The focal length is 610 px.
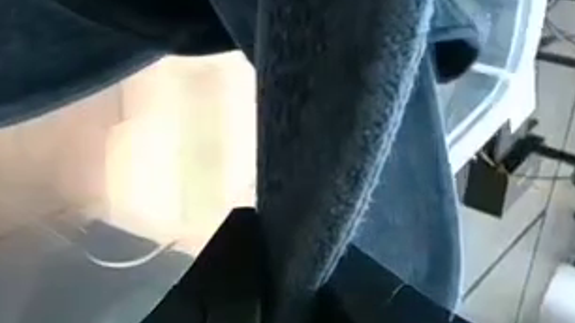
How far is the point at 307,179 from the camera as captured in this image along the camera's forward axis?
0.269 ft

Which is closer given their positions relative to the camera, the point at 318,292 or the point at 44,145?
the point at 318,292

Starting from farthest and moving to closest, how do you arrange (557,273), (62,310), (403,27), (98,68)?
(557,273), (62,310), (98,68), (403,27)

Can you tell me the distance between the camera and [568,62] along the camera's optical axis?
126.73 inches

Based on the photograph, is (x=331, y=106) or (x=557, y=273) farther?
(x=557, y=273)

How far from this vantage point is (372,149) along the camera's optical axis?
76 mm

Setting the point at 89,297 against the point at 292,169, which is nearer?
the point at 292,169

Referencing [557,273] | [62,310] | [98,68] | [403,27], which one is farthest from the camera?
[557,273]

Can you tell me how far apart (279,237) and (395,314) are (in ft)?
0.07

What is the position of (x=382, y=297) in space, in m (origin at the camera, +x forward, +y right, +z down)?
(0.074, 0.011, 0.016)

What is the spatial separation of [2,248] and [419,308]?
237 millimetres

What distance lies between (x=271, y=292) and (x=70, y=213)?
8.76 inches

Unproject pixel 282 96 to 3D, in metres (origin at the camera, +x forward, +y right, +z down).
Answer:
(0.086, -0.001, -0.009)

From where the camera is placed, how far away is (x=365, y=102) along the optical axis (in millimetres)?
75

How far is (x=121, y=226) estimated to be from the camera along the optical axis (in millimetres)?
316

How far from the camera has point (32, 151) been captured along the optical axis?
0.842 feet

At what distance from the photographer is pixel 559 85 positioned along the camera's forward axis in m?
3.34

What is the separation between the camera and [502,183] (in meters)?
3.16

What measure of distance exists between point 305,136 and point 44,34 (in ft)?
0.56

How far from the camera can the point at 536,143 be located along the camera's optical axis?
3373 millimetres

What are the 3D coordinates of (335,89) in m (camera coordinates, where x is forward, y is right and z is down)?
(0.077, 0.006, -0.009)

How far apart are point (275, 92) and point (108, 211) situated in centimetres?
23.7
